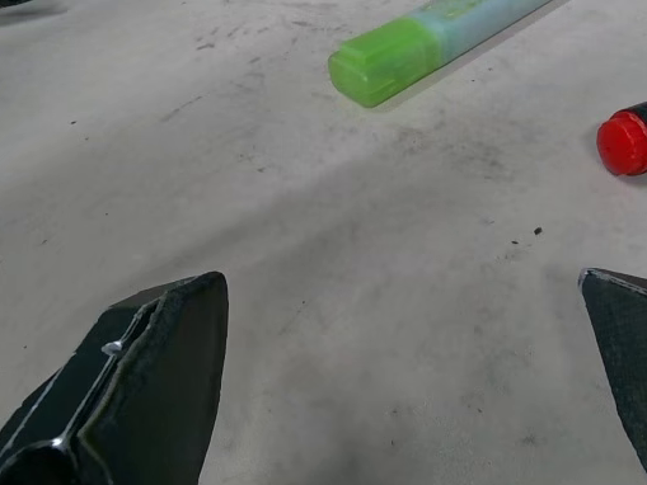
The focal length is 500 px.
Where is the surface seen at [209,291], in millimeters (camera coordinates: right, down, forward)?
(-20, 9, 91)

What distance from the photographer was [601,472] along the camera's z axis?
9.0cm

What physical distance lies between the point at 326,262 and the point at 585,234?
67 millimetres

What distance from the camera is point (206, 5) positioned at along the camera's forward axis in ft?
0.80

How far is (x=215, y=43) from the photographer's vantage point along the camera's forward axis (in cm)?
21.7

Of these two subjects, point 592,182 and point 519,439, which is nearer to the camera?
point 519,439

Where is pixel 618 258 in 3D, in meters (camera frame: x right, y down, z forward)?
(0.072, 0.004, 0.119)

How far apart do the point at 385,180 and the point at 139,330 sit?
0.09 metres

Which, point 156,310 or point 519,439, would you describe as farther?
point 519,439

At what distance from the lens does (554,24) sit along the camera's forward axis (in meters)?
0.18

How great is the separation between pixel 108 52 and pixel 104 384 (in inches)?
8.20

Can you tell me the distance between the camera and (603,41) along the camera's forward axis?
172mm

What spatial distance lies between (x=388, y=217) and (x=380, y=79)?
0.188 feet

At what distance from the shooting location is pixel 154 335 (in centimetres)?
7.1

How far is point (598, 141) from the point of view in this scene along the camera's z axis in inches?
5.49

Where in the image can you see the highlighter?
[453,26]

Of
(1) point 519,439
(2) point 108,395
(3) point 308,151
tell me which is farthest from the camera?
(3) point 308,151

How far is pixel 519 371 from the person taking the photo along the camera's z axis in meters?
0.11
